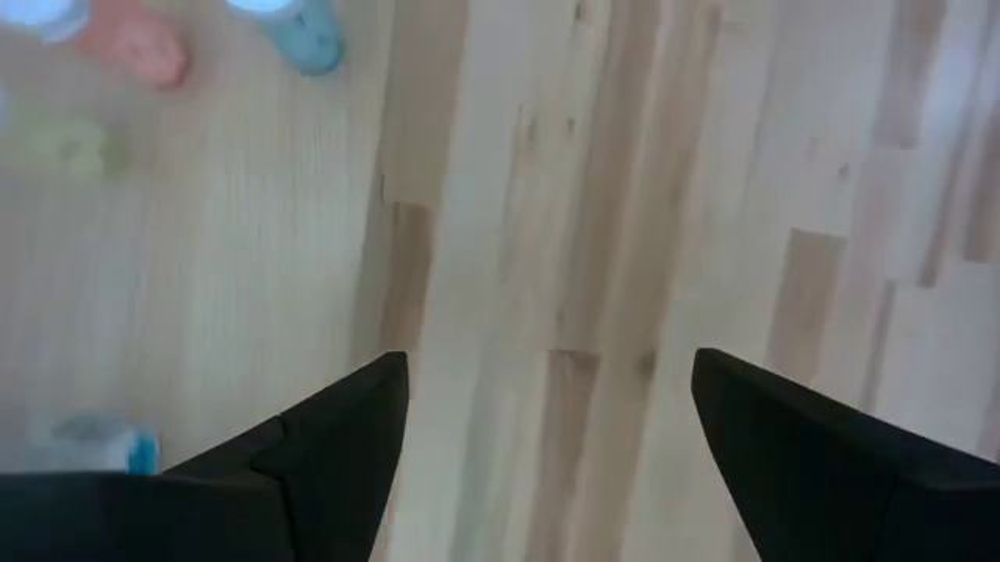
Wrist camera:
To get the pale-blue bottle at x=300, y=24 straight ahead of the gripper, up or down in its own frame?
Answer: Up
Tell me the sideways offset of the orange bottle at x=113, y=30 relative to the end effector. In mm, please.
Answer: 136 mm left
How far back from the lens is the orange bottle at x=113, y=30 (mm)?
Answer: 161 mm
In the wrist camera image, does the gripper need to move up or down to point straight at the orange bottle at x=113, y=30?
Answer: Up
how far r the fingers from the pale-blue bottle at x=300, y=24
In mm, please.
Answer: 132 mm
